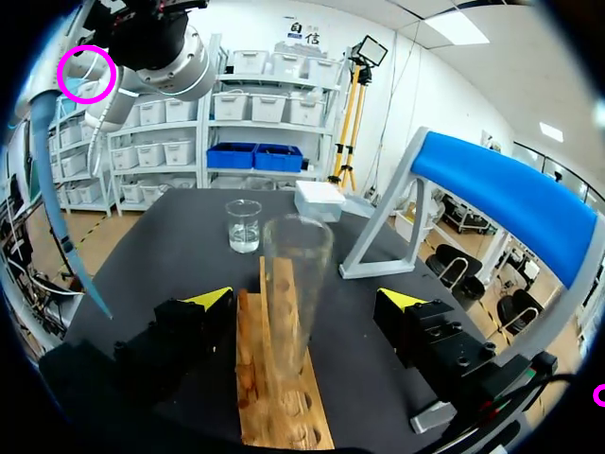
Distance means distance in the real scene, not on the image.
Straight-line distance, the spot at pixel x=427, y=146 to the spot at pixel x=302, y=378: 0.300 m.
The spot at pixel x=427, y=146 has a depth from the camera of 0.226 m.
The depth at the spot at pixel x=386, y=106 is 2.096 m.
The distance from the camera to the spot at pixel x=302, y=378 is 0.111 m.
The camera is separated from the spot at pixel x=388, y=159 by 2.474 m.
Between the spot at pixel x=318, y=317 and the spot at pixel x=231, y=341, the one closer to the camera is the spot at pixel x=231, y=341.
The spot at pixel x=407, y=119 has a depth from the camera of 2.226 m.
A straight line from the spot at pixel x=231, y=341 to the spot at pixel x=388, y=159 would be 2.756 m long.
